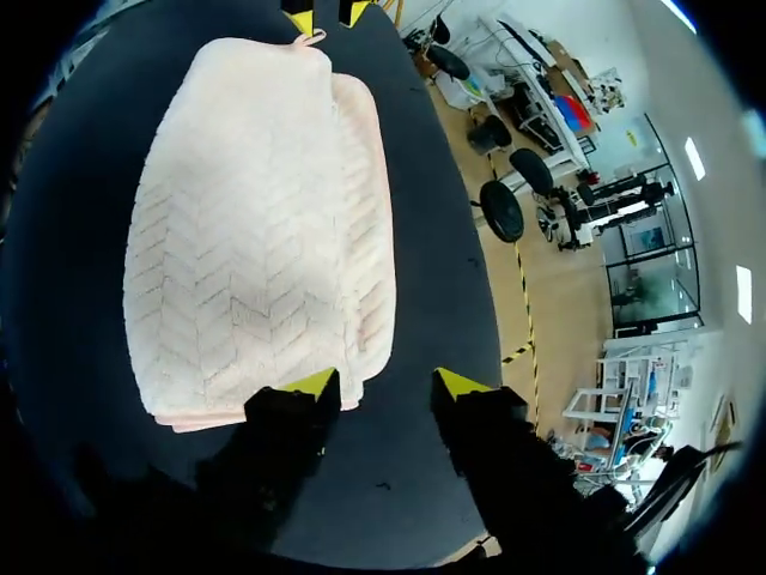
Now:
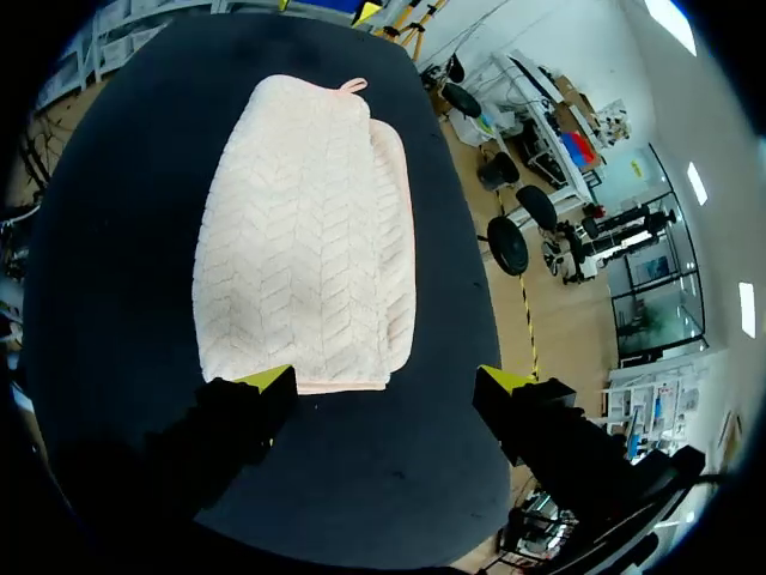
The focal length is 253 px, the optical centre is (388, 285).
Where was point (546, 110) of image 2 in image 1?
[538, 73]
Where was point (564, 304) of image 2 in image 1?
[559, 272]
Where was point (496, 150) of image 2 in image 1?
[486, 113]
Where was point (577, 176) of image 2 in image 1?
[572, 141]
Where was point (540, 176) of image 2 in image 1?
[533, 141]
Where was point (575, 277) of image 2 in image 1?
[570, 243]
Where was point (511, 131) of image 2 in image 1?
[502, 94]
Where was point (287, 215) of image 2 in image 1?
[224, 196]
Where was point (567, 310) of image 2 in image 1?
[563, 277]
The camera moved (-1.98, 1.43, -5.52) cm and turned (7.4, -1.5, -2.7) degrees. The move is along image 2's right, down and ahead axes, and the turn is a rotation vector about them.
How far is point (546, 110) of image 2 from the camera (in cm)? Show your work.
Match in image 1: (538, 73)
Lens distortion: too large to triangulate
Depth ≈ 123.8 cm
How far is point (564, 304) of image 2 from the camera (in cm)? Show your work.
Match in image 1: (559, 272)
Lens distortion: too large to triangulate
Depth ≈ 199.1 cm
